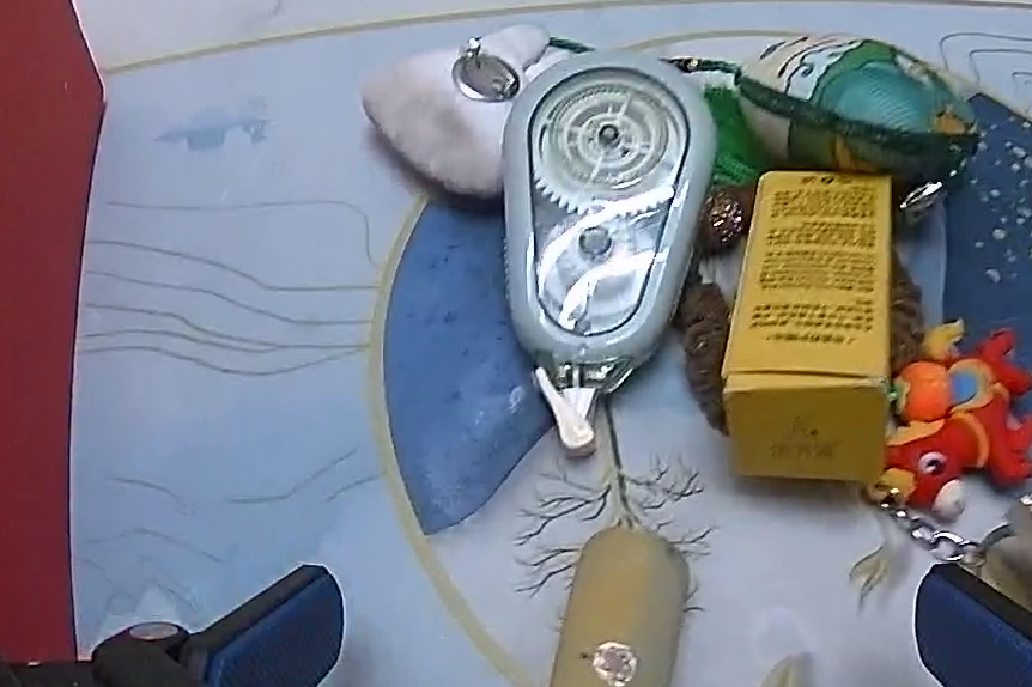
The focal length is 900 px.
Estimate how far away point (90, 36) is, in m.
0.264
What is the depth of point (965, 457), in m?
0.197
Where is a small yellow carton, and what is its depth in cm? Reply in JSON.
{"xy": [803, 369], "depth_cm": 16.3}
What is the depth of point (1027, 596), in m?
0.188
